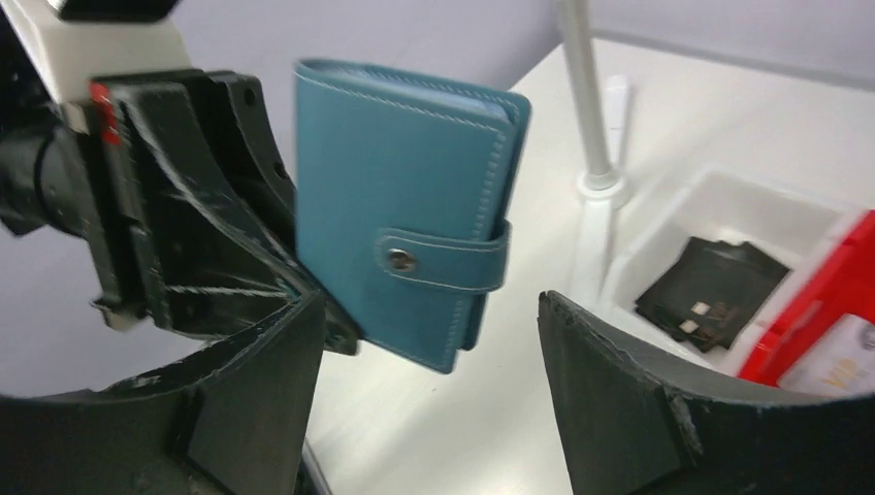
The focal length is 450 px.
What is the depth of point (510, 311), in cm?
49.9
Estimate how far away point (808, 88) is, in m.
0.495
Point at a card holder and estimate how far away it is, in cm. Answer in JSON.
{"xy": [411, 138], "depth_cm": 14.0}
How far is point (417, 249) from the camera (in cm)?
15.4
